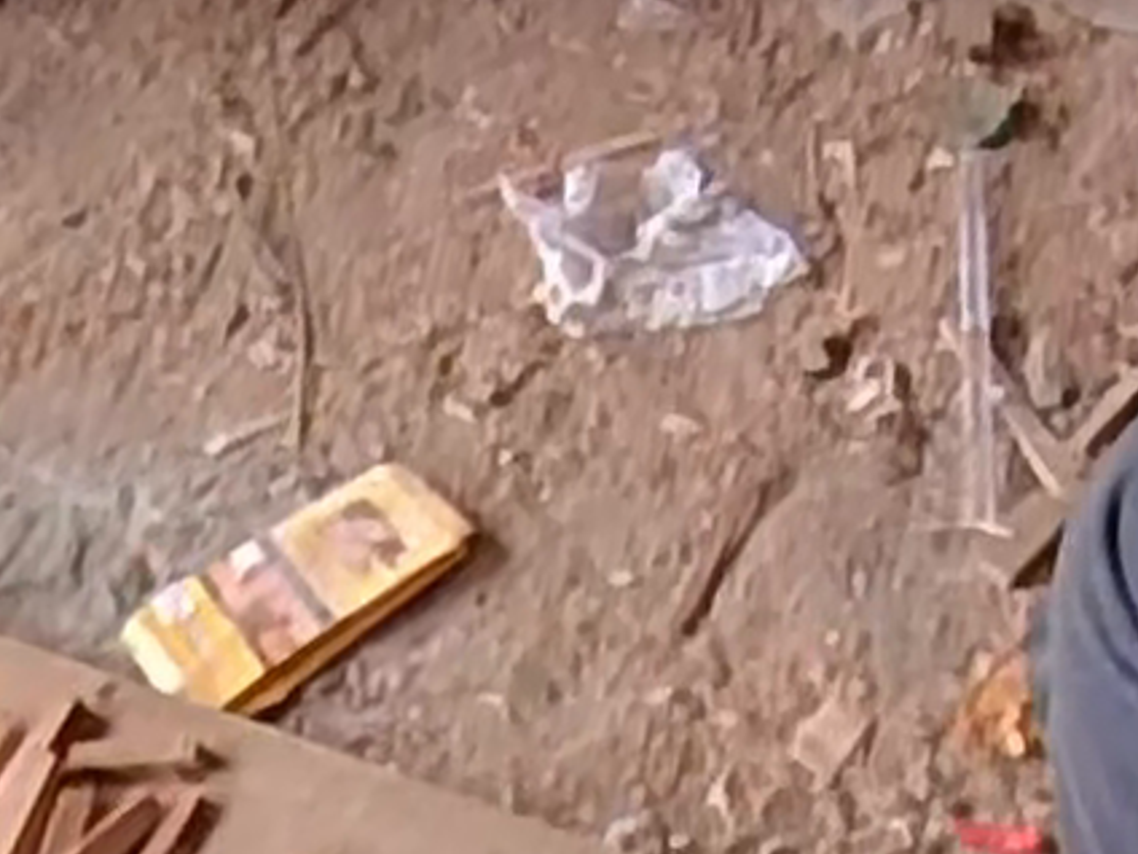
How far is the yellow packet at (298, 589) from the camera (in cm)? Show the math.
Edges: (152, 687), (459, 507)
True span ~ 13.4 cm
Apparent span = sqrt((459 - 152)**2 + (687 - 507)**2) = 356 px
Focal length ~ 2140 px
Depth = focal length * true span / apparent span = 2140 * 13.4 / 356 = 80.6 cm
